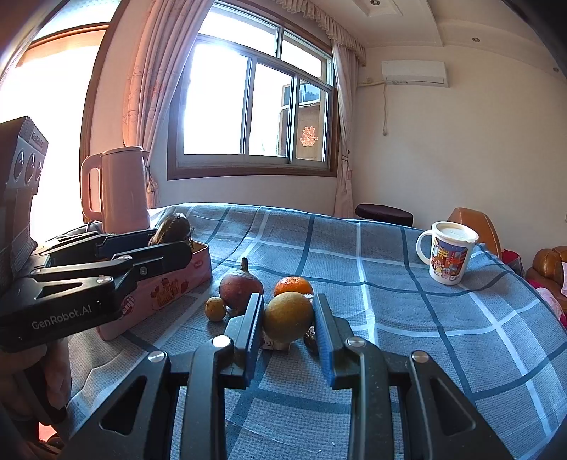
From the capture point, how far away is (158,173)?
1.03 meters

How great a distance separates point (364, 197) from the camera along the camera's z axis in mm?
2461

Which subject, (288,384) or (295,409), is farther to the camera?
(288,384)

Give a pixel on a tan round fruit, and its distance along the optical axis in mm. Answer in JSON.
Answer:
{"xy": [288, 318], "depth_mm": 103}

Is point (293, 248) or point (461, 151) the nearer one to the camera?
point (293, 248)

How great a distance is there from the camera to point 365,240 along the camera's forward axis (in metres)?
0.43

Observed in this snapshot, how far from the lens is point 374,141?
220.7cm

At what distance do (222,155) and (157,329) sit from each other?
1.41 metres

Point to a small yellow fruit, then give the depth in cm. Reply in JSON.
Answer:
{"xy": [215, 309], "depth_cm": 21.6}

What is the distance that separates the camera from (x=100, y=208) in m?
0.40

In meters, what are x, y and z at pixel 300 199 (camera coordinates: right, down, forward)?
(0.135, -0.418, 2.023)

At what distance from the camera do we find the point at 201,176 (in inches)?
49.36

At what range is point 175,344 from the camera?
0.18 meters

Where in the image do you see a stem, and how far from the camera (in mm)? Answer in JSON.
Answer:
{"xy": [244, 265], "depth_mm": 257}

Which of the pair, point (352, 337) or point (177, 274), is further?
point (177, 274)

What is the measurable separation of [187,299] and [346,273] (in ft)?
0.81

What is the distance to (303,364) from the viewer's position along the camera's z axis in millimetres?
175

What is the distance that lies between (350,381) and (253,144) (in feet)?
5.81

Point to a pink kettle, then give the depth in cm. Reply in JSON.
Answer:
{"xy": [121, 191], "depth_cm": 39.7}

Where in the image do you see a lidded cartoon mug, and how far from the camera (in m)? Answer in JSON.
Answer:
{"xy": [447, 253], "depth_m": 0.298}

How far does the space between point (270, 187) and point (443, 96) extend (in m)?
2.16

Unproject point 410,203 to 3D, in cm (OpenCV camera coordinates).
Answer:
(138.0, -44.9, 210.4)

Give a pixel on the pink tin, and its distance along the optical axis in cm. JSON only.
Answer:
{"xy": [167, 287], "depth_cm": 23.6}
